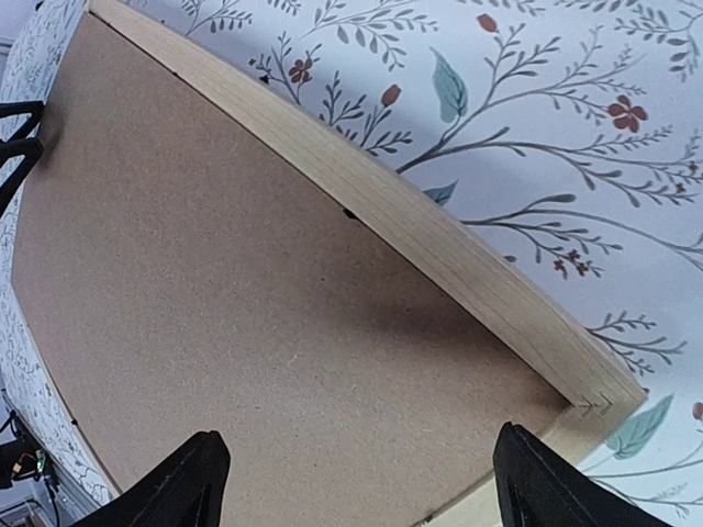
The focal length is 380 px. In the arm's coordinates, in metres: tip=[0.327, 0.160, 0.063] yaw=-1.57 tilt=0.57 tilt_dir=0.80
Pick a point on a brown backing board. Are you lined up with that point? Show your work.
Brown backing board: pixel (201, 293)
Going straight down, the gripper lands at: (404, 398)
Offset right in the picture ≈ -0.098 m
Offset up in the picture ≈ 0.035 m
Picture right, in the arm's axes = (cos(yaw), sin(yaw)) = (cos(-1.57), sin(-1.57)) = (0.001, -1.000)
Picture up, in the arm's axes = (-sin(yaw), cos(yaw)) = (1.000, 0.001)
Move = offset right × picture right + offset up × picture up = -0.098 × (0.001, -1.000) + 0.035 × (1.000, 0.001) = (0.035, 0.098) m
Target = tip + move = (0.327, 0.160) + (0.035, 0.098) = (0.362, 0.258) m
Distance to move = √(0.035² + 0.098²) = 0.104 m
Lined up (within 0.02 m)? 0.104 ≥ 0.02, so no
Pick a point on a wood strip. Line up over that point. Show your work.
Wood strip: pixel (506, 302)
Going straight down, the gripper lands at: (404, 398)
Offset right in the picture ≈ 0.035 m
Offset up in the picture ≈ 0.038 m
Picture right, in the arm's axes = (cos(yaw), sin(yaw)) = (cos(-1.57), sin(-1.57)) = (0.001, -1.000)
Picture up, in the arm's axes = (-sin(yaw), cos(yaw)) = (1.000, 0.001)
Move = offset right × picture right + offset up × picture up = 0.035 × (0.001, -1.000) + 0.038 × (1.000, 0.001) = (0.038, -0.035) m
Target = tip + move = (0.327, 0.160) + (0.038, -0.035) = (0.365, 0.125) m
Distance to move = √(0.038² + (-0.035)²) = 0.052 m
Lined up to begin with (within 0.02 m)? 0.052 ≥ 0.02, so no
